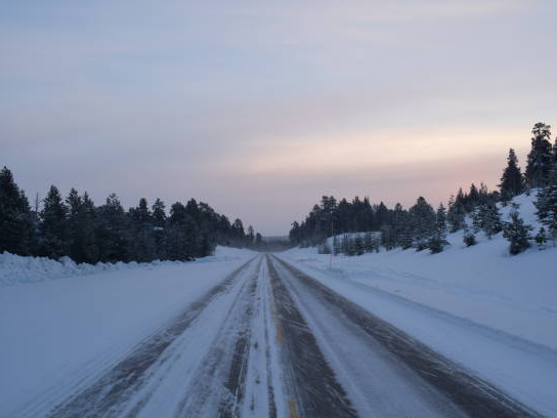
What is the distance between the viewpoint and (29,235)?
85.0ft

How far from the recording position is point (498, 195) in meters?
67.7

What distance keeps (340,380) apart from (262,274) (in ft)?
67.6

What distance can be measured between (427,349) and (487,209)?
25.5 metres

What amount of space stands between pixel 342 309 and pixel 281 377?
651 centimetres

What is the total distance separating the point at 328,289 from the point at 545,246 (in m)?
11.0

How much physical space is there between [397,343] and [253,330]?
11.3ft

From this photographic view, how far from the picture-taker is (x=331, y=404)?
4.50m

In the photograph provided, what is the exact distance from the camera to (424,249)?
112 ft

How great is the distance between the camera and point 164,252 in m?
47.3

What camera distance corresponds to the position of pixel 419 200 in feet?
178

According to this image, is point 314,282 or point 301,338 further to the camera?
point 314,282

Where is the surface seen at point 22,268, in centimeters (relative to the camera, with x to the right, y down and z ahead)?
(-1299, 304, 1670)

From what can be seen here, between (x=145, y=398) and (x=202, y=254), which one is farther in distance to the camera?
(x=202, y=254)

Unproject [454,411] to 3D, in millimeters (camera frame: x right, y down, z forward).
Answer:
(2357, 2717, 4468)

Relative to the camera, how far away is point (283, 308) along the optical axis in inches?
450

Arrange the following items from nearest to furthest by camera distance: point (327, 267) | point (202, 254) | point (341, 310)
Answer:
point (341, 310) → point (327, 267) → point (202, 254)

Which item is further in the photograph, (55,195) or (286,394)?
(55,195)

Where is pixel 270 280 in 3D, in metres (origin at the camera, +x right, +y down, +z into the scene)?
(-0.50, 4.54, 21.14)

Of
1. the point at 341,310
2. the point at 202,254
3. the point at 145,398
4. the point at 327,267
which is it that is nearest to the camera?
the point at 145,398

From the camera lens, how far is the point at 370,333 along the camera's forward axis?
8.30m

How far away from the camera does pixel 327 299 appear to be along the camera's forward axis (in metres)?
13.8

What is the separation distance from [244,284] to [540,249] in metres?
15.2
